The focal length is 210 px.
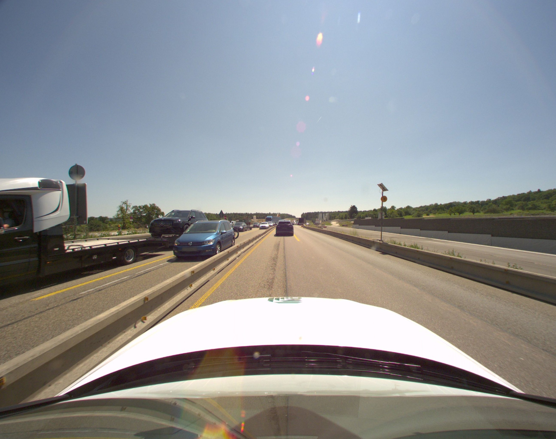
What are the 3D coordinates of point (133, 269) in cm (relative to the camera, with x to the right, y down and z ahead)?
(-492, 169, 688)

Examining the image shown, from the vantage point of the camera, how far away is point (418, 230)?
58.8 m

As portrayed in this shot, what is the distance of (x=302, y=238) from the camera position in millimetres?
18511

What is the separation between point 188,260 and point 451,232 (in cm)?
5714

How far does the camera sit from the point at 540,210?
79505 millimetres

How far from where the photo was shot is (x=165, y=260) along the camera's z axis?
27.6ft

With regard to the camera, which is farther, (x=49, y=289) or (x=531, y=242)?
(x=531, y=242)

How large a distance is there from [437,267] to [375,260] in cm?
191

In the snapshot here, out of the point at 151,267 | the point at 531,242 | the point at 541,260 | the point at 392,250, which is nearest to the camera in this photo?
the point at 151,267

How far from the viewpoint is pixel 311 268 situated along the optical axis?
658 cm

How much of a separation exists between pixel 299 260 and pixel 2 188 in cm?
795

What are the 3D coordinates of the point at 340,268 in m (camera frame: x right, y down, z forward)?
(1.94, 1.61, 6.81)

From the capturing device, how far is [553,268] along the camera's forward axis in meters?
17.0

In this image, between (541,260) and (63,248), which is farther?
(541,260)

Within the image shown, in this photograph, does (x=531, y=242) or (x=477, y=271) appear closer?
(x=477, y=271)

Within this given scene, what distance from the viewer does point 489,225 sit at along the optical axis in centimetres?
3835

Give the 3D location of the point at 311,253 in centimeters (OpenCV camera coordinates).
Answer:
(136, 161, 952)

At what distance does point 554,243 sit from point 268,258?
142 feet

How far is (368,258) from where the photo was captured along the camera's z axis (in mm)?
8542

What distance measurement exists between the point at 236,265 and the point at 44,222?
504 centimetres

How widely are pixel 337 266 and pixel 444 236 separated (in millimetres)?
55760

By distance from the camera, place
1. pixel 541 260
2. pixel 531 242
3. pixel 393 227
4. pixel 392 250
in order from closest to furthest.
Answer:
pixel 392 250, pixel 541 260, pixel 531 242, pixel 393 227

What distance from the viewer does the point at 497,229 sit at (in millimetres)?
36911
